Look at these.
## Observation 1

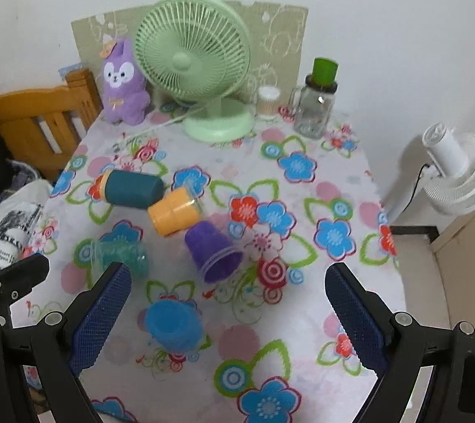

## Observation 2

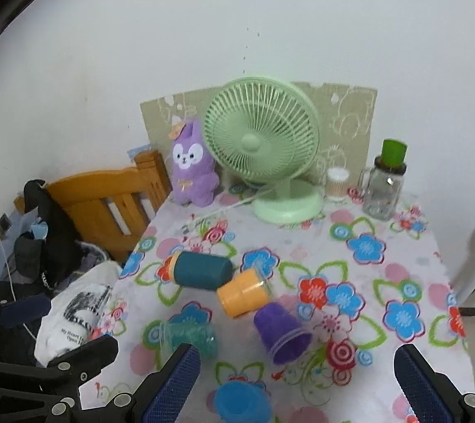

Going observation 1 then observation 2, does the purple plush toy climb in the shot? No
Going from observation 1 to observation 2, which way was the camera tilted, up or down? Up
